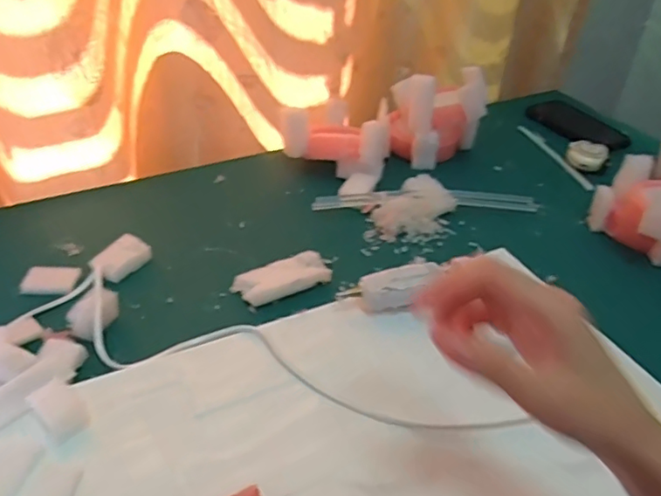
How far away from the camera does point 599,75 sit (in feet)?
3.922

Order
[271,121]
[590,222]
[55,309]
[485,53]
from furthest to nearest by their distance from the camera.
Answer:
1. [485,53]
2. [271,121]
3. [590,222]
4. [55,309]

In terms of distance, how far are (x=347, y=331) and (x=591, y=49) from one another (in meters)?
0.996

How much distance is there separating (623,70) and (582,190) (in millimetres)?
632

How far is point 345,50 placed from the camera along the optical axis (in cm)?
73.3

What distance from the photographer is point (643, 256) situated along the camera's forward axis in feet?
2.001

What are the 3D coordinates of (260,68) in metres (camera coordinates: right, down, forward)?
(-0.085, -0.221, 0.713)

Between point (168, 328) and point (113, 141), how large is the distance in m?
0.261

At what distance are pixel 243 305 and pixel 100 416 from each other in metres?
0.156

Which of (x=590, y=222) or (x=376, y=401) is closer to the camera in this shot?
(x=376, y=401)

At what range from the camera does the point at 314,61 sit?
28.28 inches

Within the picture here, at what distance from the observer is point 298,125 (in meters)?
0.696

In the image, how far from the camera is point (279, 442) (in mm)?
415

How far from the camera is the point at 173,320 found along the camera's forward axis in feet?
1.703

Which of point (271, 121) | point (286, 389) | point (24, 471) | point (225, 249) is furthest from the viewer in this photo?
point (271, 121)

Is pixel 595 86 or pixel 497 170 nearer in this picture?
pixel 497 170

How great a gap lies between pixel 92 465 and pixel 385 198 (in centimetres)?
38.6

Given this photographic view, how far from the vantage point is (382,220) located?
62.9cm

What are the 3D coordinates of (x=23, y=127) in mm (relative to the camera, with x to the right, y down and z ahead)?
(-310, -122, 598)

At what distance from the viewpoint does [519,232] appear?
64.8cm

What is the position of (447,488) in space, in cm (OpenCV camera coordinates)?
(8.0, 16.5, 39.2)

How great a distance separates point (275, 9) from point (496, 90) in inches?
16.45

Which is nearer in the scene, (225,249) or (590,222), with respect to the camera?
(225,249)
